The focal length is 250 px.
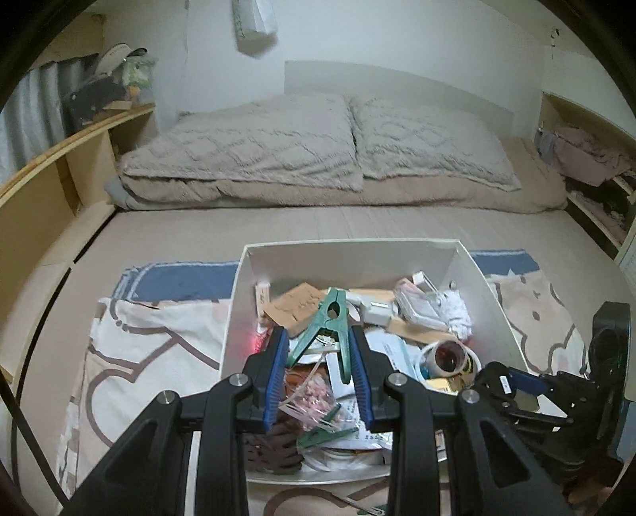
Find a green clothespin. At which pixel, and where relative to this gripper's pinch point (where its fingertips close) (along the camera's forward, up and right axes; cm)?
[328, 332], offset (-1.1, 0.4, 0.7)

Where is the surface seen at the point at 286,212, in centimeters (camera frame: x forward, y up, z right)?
(60.1, 15.0, -7.2)

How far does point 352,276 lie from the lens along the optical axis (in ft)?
1.131

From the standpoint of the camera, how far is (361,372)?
0.084 m

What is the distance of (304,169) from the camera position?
595 mm

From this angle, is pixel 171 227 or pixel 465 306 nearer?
pixel 465 306

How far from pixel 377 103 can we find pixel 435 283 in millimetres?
656

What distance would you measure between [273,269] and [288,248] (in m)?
0.041

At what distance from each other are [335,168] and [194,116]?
0.585 m

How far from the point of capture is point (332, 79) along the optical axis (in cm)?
71.2

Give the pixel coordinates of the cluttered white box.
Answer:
(493, 294)

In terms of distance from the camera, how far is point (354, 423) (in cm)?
19.0

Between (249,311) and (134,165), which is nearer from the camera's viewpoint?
(249,311)

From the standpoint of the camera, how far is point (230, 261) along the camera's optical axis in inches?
17.83

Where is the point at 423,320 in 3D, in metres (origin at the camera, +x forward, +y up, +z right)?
(0.263, -0.057, 0.127)

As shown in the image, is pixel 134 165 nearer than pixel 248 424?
No

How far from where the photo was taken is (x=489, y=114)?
2.522ft

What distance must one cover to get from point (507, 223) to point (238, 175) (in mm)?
835

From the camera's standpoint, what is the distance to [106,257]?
432mm
